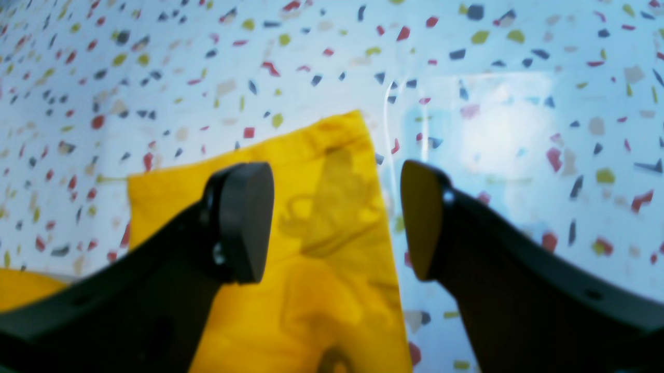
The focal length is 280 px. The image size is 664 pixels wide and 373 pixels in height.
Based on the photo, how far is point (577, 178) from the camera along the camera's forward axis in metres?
0.192

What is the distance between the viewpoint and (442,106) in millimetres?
213

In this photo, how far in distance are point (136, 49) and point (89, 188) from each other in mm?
131

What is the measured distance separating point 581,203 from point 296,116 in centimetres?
21.0

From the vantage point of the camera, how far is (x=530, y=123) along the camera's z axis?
0.203 meters

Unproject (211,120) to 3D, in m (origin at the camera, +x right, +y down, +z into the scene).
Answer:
(-0.100, -0.055, 0.235)

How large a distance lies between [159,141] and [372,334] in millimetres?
224

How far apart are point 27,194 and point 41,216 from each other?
1.05 inches

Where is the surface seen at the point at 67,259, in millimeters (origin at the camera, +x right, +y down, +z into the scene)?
(-213, 59, 226)

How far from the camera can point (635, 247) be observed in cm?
18.1

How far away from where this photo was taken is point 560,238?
0.187m

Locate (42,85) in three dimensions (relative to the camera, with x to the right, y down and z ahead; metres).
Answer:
(-0.273, -0.096, 0.262)

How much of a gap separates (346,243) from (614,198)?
7.16 inches

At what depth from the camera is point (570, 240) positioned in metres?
0.186

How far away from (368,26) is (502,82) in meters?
0.113

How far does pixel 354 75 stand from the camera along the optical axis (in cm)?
22.6

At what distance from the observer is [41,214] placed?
23.6 cm

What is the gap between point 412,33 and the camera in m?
0.227
